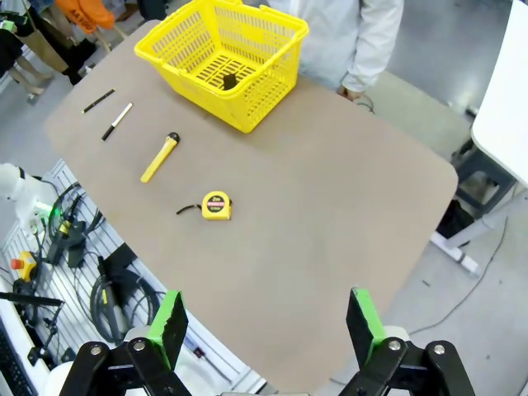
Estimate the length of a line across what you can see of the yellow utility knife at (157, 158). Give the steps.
Actual size ≈ 14.3 cm
Opposite edges: (141, 180), (177, 133)
Apparent size = √((177 − 141)² + (180 − 133)²) = 59 px
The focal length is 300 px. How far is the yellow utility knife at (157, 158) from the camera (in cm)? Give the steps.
Depth = focal length × actual size / apparent size = 300 × 14.3 / 59 = 72.7 cm
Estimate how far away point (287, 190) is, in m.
0.622
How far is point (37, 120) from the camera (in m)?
2.176
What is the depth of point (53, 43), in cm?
183.7
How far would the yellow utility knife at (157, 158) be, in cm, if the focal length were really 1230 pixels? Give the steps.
Depth = focal length × actual size / apparent size = 1230 × 14.3 / 59 = 298.1 cm
